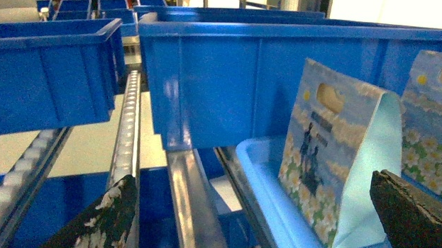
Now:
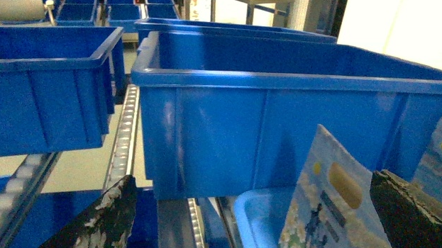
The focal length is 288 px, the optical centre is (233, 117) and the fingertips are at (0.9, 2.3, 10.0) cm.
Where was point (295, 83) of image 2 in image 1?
[284, 31]
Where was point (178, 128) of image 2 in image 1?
[182, 77]
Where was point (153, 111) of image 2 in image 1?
[158, 61]
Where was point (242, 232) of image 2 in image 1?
[246, 171]
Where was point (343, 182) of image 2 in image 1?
[328, 95]
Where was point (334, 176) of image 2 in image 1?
[321, 94]
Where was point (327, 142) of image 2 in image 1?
[313, 70]
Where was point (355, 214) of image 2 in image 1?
[339, 117]
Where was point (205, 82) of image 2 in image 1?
[204, 31]
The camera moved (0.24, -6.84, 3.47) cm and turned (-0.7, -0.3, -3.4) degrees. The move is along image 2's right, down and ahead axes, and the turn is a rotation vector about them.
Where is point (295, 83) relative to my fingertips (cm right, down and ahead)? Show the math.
Same point in image 1: (284, 31)
Lens distortion: small
Without the rotation = (284, 31) rotated by (0.7, 0.3, 3.4) degrees = (291, 30)
Disparity in y = 30 - 83 = -53 px
Pixels from centre = 30 - 117 = -87 px
Depth = (focal length * move down - pixels from centre * move ahead) / disparity = (288 * (-6.84) - (-87) * 3.47) / (-53) = (-1969.92 - (-301.89)) / (-53) = -1668.03 / (-53) = 31.5 cm
Right of the camera = (x - centre x) * depth / focal length = (295 - 233) * 31.5 / 288 = 6.8 cm
Down from the camera = (y - centre y) * depth / focal length = (83 - 117) * 31.5 / 288 = -3.7 cm
Offset = (right, down, depth) - fingertips = (6.8, -3.7, 31.5) - (0.9, 2.3, 10.0) = (5.9, -6.0, 21.5) cm
If I closed now, would that point be between the fingertips? no
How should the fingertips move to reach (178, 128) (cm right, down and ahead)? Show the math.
Same point in image 1: (182, 77)
Lens distortion: small
Without the rotation = (182, 77) rotated by (0.7, 0.3, 3.4) degrees = (186, 71)
Disparity in y = 71 - 128 = -57 px
Pixels from centre = 71 - 117 = -46 px
Depth = (focal length * move down - pixels from centre * move ahead) / disparity = (288 * (-6.84) - (-46) * 3.47) / (-57) = (-1969.92 - (-159.62)) / (-57) = -1810.3 / (-57) = 31.8 cm
Right of the camera = (x - centre x) * depth / focal length = (178 - 233) * 31.8 / 288 = -6.1 cm
Down from the camera = (y - centre y) * depth / focal length = (128 - 117) * 31.8 / 288 = 1.2 cm
Offset = (right, down, depth) - fingertips = (-6.1, 1.2, 31.8) - (0.9, 2.3, 10.0) = (-7.0, -1.1, 21.8) cm
If I closed now, would that point be between the fingertips? no
